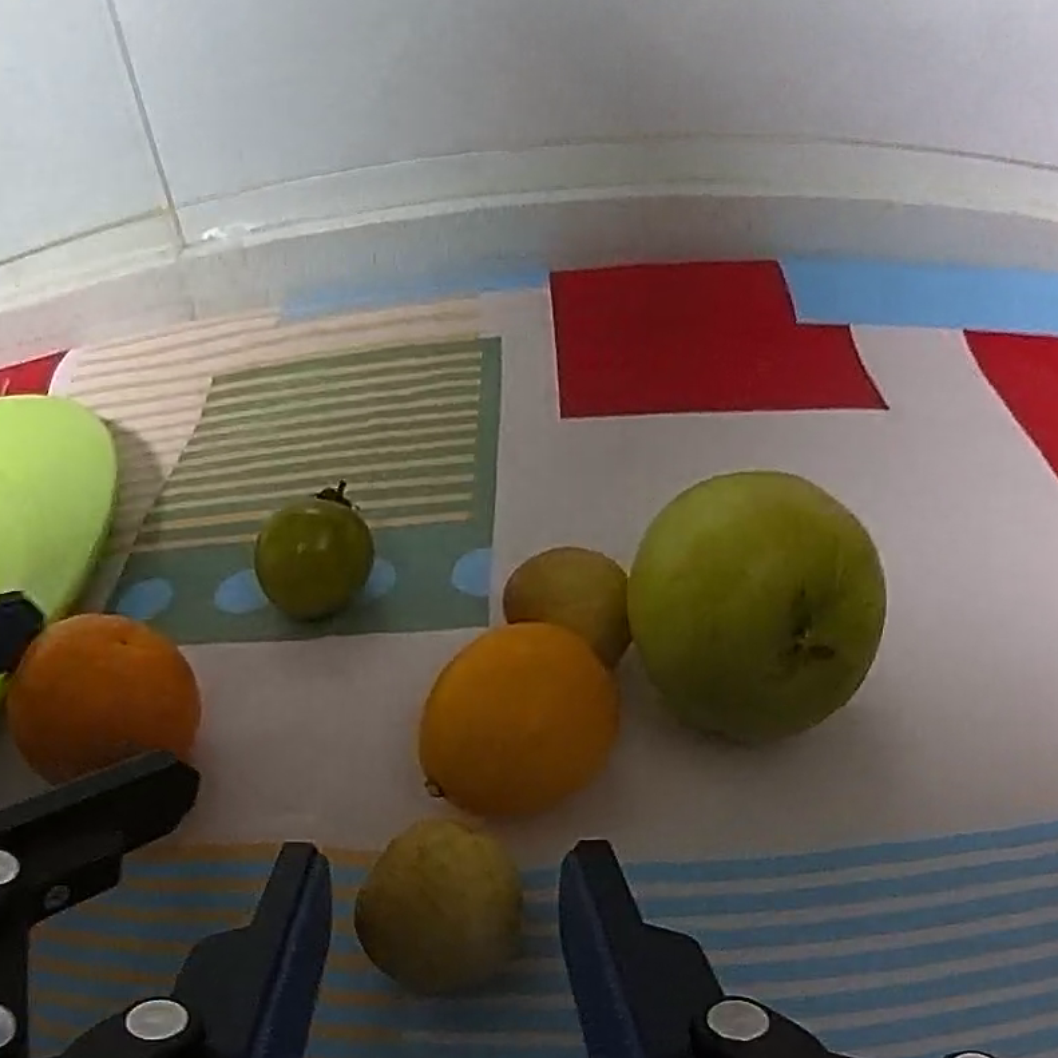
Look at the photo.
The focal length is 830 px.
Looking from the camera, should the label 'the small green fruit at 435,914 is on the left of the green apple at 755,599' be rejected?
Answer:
no
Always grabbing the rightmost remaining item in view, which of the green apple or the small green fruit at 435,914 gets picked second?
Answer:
the small green fruit
